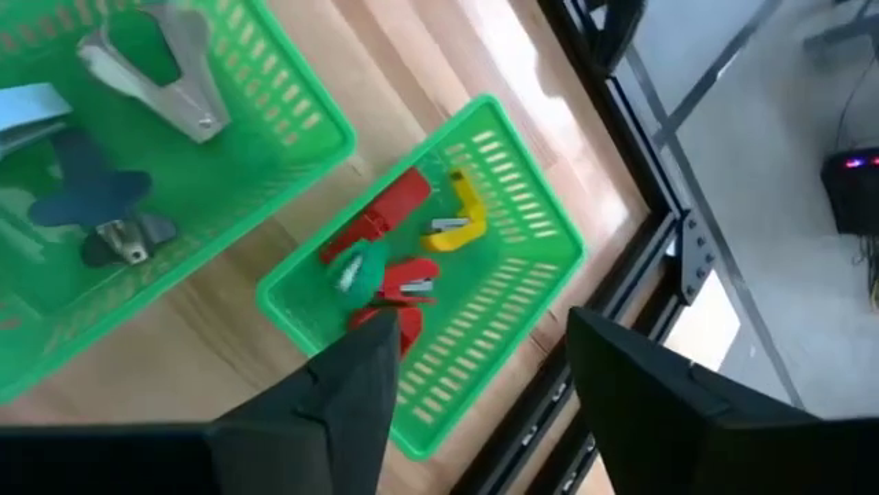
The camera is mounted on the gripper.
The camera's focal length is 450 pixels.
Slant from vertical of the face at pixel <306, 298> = 89°
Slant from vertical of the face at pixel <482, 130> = 13°
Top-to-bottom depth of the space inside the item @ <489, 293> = 5.3 centimetres
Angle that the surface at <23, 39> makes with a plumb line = 22°
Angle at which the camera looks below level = 59°
